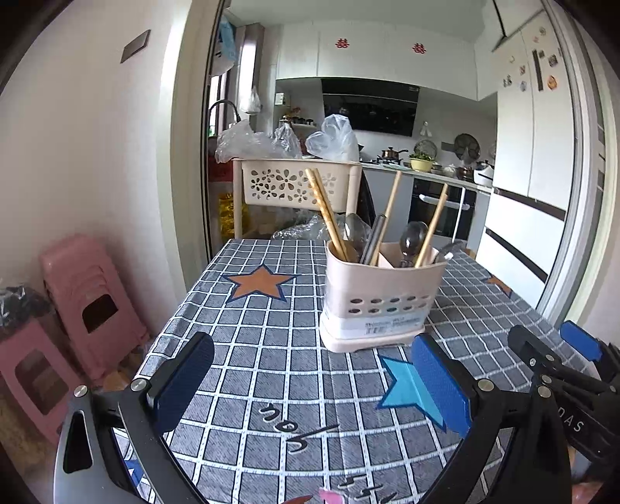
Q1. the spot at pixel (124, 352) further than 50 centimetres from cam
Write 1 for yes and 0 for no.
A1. 1

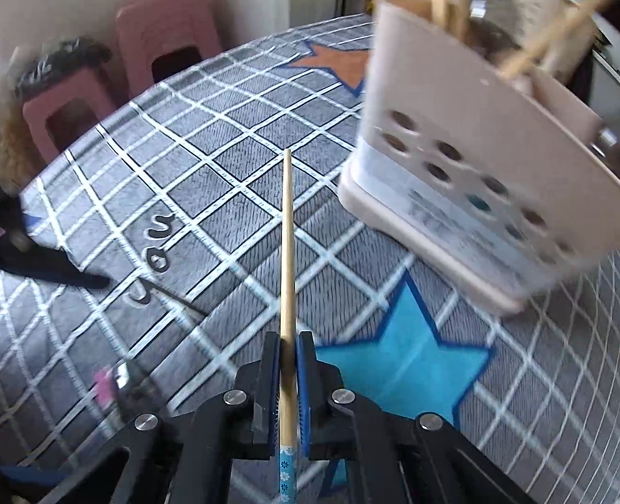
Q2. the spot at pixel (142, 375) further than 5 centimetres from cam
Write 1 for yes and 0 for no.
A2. 1

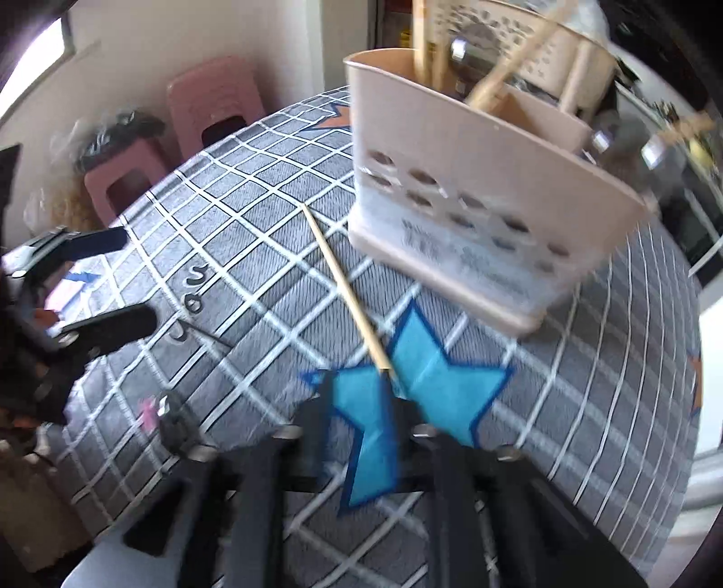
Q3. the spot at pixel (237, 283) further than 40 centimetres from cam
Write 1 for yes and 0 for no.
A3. 0

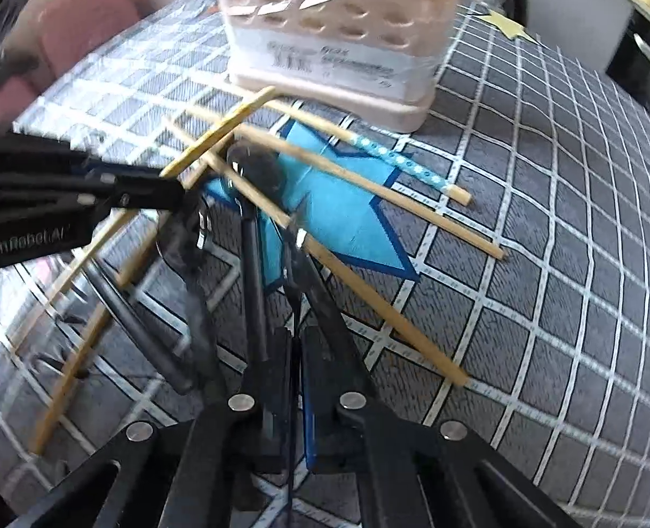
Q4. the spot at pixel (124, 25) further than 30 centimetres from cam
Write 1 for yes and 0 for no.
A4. 1

